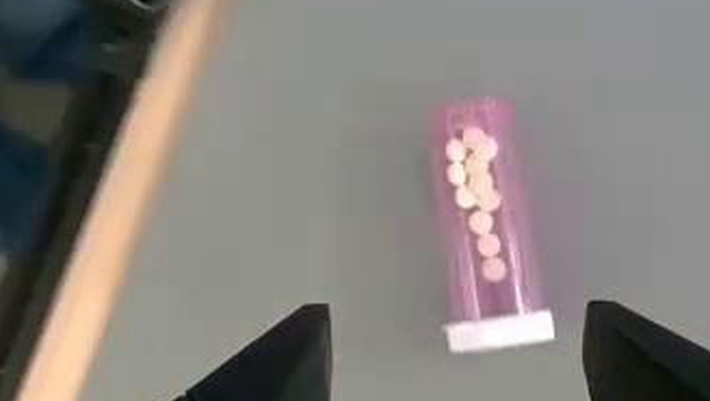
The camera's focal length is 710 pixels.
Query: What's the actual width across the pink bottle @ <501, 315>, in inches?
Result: around 1.0 in
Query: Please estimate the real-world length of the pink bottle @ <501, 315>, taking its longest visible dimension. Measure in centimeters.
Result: around 7.0 cm
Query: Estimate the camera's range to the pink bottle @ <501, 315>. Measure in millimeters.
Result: around 196 mm
